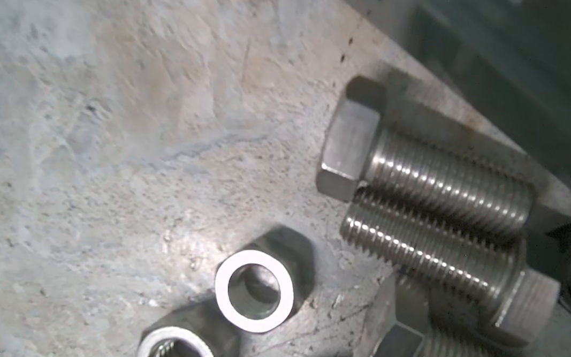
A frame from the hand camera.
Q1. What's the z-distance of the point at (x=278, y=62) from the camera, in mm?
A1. The camera is 102 millimetres from the point at (x=278, y=62).

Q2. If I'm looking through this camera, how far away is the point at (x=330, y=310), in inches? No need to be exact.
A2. Depth: 4 inches.

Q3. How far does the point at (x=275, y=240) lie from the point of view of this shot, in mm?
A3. It's 105 millimetres away.

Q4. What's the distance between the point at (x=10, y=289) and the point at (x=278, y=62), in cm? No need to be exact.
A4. Best guess: 11 centimetres.

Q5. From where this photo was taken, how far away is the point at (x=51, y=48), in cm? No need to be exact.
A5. 12 centimetres, roughly.

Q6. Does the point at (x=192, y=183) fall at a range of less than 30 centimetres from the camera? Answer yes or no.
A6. yes

